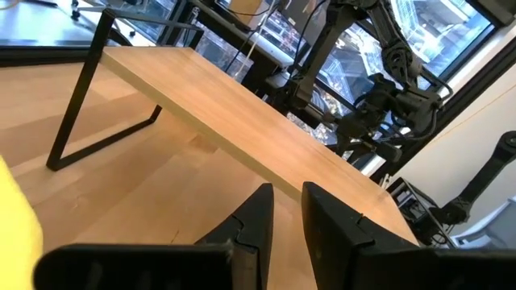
Question: If I want the fingers aimed exactly at the yellow cloth at (20, 228), how do I shift them without going forward?
Answer: 7.0 in left, 2.4 in down.

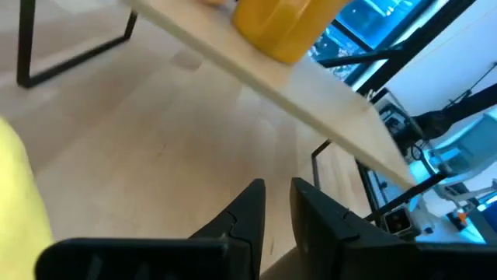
Question: If I want the fingers aimed exactly at the yellow cloth at (25, 225), how do I shift them without going forward?
Answer: 6.0 in left, 1.9 in down.

